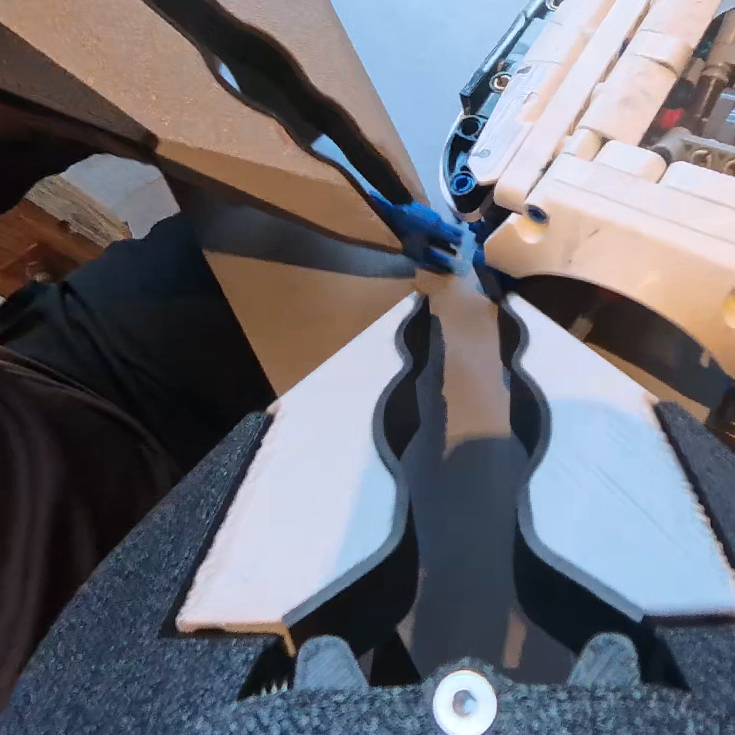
Q: quick check: the point at (616, 46) or the point at (208, 514) closer to cam?
A: The point at (208, 514).
Q: Which is the far one, the point at (88, 639) or the point at (11, 614)?
A: The point at (11, 614).
Q: The point at (725, 591) — depth in cm? No need to be exact. Write numbers in words.
A: Six centimetres.
Q: How far does the point at (89, 552) lie from the point of view of this shot in cm? No need to be exact. Write numbers in words.
A: Twenty-three centimetres.
Q: What's the z-distance of the point at (710, 539) from the camera in cm? No need to be exact. Write numbers in words.
A: Seven centimetres.
